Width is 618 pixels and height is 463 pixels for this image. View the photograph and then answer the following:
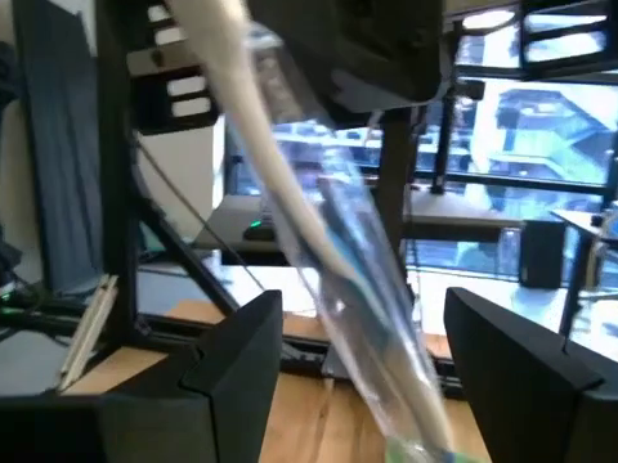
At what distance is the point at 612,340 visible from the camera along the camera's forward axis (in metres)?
2.61

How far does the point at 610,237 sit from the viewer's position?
187.5 centimetres

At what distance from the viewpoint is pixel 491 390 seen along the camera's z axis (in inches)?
3.16

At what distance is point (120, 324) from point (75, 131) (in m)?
2.48

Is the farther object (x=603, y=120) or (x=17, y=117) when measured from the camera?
(x=603, y=120)

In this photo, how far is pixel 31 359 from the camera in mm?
2093

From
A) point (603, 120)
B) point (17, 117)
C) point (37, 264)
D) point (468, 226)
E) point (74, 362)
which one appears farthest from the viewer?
point (603, 120)

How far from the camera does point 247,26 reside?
0.08m

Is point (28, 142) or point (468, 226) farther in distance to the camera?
point (28, 142)

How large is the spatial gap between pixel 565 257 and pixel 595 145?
36.15 inches

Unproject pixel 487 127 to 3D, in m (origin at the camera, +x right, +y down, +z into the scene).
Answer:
(1.456, -0.845, 3.314)

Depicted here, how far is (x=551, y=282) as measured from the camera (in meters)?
3.15

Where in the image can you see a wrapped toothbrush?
(336, 245)

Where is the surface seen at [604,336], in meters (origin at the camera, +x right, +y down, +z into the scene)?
(1.977, 0.703, 2.662)

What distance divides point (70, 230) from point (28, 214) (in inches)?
9.59

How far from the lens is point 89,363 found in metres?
0.57

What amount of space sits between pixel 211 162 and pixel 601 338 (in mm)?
3153

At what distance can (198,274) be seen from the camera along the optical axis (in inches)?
22.36
